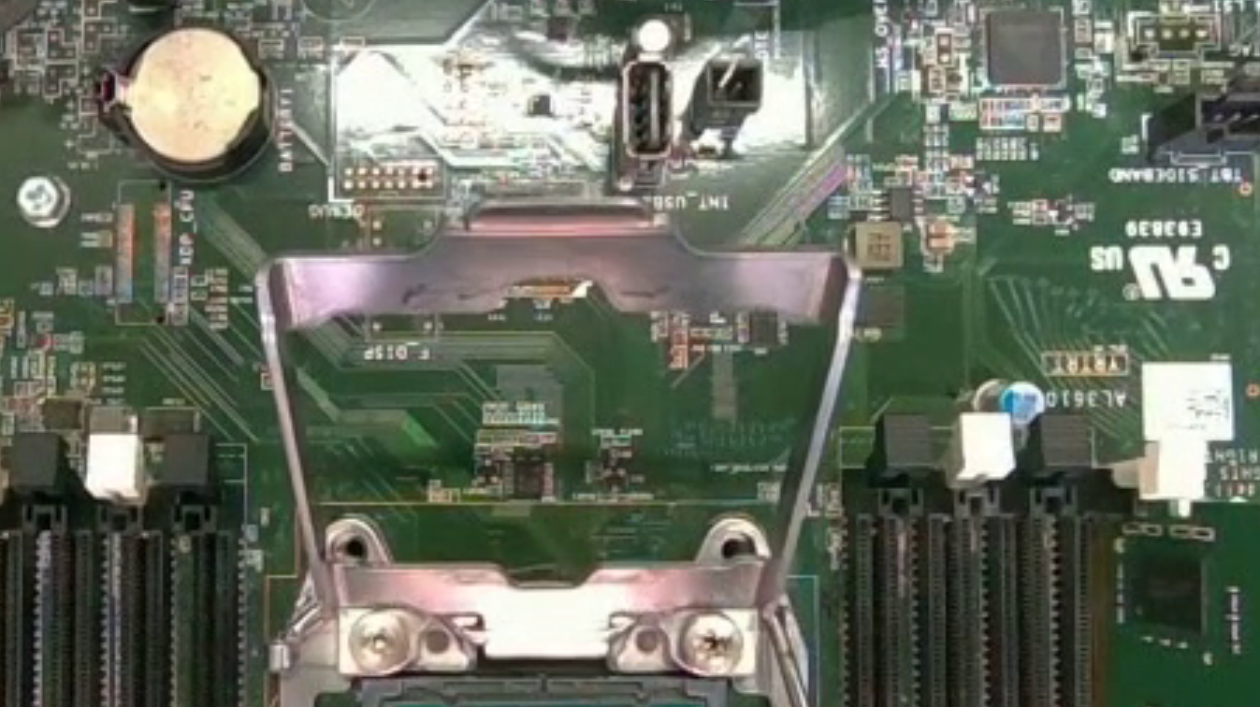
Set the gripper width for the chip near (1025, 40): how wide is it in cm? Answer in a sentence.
Edge to edge, the chip near (1025, 40) spans 1.1 centimetres.

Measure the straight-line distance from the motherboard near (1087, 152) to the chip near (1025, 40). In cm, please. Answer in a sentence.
The distance separating the motherboard near (1087, 152) and the chip near (1025, 40) is roughly 1.9 centimetres.

